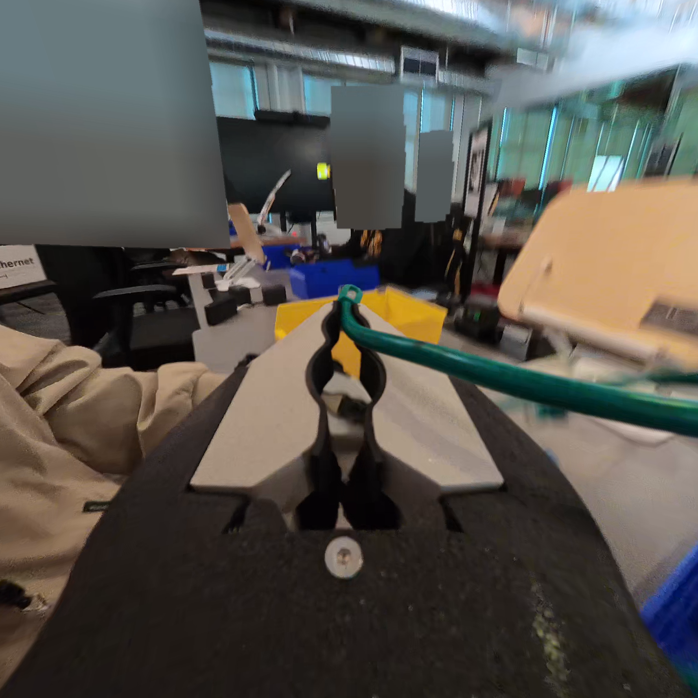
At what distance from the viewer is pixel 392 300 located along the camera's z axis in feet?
2.520

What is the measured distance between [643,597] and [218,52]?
17.587ft

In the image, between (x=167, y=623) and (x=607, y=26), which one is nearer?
(x=167, y=623)

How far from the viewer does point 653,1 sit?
3.228 m

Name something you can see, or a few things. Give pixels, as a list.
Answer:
- yellow bin (417, 317)
- green ethernet cord (544, 382)

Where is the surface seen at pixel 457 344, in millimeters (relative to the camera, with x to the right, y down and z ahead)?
(250, -12, 732)

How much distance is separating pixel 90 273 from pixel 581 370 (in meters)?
1.638

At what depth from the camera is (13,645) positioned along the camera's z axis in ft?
0.745

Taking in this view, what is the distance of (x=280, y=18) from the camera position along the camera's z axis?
3.783m

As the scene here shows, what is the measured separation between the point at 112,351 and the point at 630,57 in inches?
244.93

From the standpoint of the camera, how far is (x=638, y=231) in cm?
43.7

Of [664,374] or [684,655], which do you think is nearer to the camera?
[664,374]

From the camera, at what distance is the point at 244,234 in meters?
1.332

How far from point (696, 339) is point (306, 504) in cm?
47.5

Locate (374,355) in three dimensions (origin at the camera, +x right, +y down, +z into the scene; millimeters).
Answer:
(8, 2, 100)

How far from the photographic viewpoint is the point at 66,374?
385 millimetres

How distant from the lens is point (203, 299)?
1.180m

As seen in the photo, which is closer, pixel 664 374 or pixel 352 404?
pixel 664 374
